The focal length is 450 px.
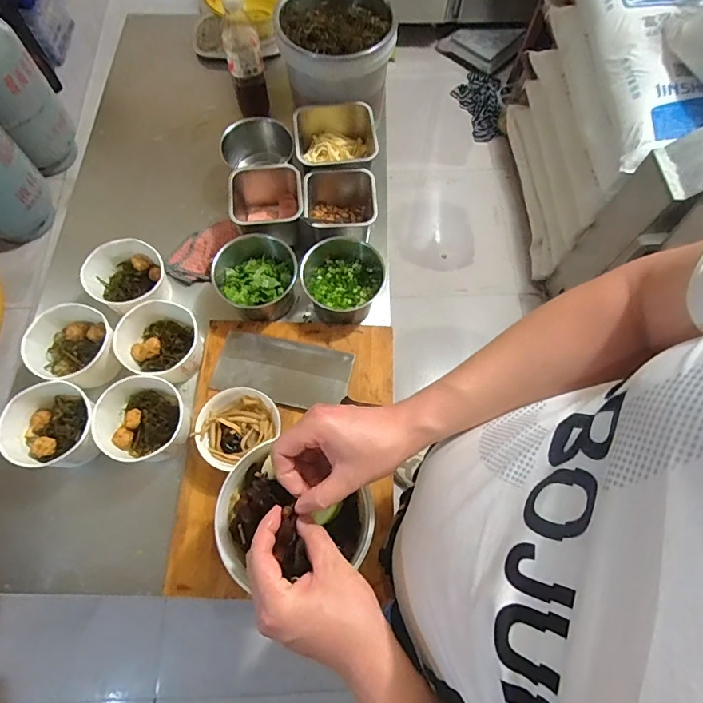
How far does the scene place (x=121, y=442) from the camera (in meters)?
0.64

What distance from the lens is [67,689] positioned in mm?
1236

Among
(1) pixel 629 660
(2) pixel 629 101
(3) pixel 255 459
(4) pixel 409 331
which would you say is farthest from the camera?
(4) pixel 409 331

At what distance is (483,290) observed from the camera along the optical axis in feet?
5.83

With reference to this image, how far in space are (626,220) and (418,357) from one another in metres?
0.77

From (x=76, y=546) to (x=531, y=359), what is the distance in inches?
25.24

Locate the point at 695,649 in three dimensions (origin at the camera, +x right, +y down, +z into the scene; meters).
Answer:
(0.131, 0.114, 0.172)

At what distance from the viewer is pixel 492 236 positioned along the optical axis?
185.8cm

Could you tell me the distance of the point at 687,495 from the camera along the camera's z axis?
19.7 centimetres

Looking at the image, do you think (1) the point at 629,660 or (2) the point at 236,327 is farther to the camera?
(2) the point at 236,327

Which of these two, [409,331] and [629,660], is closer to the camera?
[629,660]

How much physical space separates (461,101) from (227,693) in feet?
8.07

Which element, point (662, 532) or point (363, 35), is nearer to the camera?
point (662, 532)

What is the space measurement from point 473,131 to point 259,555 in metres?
2.17

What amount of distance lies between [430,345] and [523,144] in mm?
983

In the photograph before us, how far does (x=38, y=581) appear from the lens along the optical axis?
23.92 inches

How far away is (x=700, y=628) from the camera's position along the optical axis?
0.17 metres

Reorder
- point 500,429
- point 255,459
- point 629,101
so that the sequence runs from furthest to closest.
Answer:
point 629,101
point 255,459
point 500,429

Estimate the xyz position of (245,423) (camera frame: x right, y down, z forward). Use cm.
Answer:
(-15.2, 10.4, 64.6)

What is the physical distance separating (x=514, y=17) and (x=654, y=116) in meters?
1.26

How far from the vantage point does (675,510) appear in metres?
0.20

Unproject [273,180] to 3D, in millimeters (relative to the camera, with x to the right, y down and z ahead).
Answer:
(-136, -300, 786)

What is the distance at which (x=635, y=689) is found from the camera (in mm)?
183
